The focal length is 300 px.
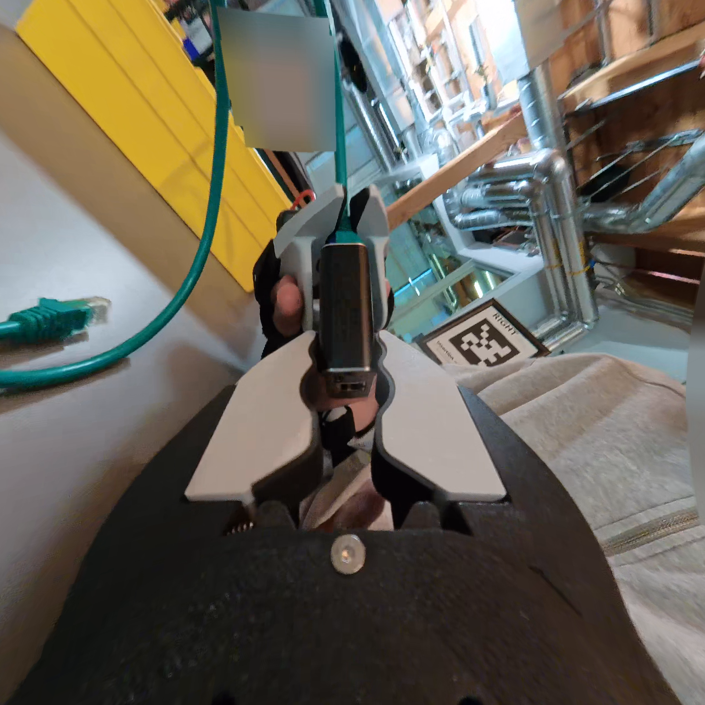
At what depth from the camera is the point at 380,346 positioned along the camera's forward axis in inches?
4.48

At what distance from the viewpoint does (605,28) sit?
217.7 centimetres

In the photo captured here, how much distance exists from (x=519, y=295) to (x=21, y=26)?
3569 mm

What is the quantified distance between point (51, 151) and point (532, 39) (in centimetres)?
293.5

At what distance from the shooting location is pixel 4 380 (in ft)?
0.310

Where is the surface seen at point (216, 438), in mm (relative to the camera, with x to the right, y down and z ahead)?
(-35, 22, 75)

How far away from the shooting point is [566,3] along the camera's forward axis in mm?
2273

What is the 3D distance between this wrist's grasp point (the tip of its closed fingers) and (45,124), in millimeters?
262

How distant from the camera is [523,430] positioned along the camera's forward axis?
11.15 inches

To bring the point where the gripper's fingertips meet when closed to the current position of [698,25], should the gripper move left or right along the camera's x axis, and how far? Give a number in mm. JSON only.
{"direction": "right", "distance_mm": 2075}

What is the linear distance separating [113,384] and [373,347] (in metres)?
0.118

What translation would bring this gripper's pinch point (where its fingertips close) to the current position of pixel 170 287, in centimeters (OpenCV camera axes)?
(-13.5, -3.9, 7.7)

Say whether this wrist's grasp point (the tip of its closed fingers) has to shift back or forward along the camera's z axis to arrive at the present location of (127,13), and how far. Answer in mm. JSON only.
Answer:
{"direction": "forward", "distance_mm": 90}

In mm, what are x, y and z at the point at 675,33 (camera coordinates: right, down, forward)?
(2087, -2063, 1914)

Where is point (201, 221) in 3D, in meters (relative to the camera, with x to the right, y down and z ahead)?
(-0.162, -0.141, 0.318)

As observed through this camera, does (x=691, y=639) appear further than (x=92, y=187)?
No

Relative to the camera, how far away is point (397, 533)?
0.173 ft

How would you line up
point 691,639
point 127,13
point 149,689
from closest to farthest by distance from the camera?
point 149,689
point 691,639
point 127,13

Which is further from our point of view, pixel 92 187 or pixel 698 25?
pixel 698 25

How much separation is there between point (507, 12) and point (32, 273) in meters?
2.998

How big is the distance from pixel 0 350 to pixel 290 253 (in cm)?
11.5

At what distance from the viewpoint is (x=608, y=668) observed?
0.127ft

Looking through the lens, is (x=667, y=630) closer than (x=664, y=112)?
Yes

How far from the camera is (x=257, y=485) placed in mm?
65

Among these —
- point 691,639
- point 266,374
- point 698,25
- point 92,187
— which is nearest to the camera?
point 266,374

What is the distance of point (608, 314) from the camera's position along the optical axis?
2.921 metres

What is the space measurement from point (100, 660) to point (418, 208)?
3166 millimetres
